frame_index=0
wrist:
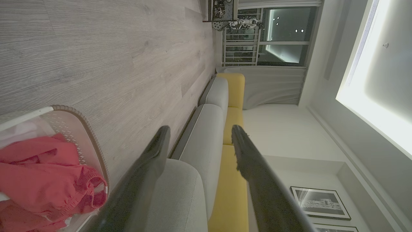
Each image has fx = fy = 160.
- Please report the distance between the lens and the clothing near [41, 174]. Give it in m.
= 0.27
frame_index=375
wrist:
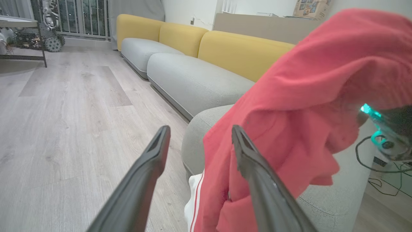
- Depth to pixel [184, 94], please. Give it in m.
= 1.10
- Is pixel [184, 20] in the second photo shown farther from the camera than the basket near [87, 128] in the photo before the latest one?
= Yes
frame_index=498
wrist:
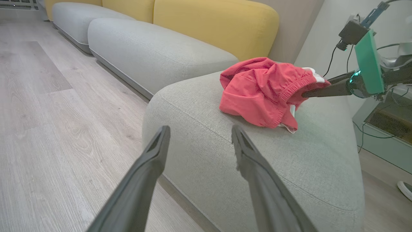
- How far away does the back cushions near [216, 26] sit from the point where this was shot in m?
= 1.15
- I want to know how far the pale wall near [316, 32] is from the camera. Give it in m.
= 1.20
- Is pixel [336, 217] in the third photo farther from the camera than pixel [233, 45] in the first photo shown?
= No
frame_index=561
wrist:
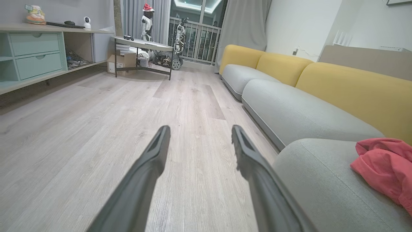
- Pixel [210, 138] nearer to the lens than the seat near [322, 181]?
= No
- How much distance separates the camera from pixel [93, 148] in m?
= 0.82
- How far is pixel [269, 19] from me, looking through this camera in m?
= 3.44
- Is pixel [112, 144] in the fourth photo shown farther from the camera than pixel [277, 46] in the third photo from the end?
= No
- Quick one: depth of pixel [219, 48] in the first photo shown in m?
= 3.65
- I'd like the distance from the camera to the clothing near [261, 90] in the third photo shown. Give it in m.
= 0.31
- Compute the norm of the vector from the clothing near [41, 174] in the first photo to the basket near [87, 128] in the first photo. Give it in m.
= 0.11
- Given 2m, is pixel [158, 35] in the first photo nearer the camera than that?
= Yes
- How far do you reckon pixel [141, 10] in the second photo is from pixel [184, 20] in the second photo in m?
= 1.07
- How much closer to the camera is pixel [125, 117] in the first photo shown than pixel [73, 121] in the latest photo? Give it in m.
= 0.31
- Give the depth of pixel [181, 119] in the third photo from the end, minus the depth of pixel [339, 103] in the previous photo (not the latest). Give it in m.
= 0.60
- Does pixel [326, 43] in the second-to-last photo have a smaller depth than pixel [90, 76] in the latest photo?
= Yes
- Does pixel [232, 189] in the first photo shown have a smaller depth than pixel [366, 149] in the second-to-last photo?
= No
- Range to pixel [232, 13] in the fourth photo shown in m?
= 3.41
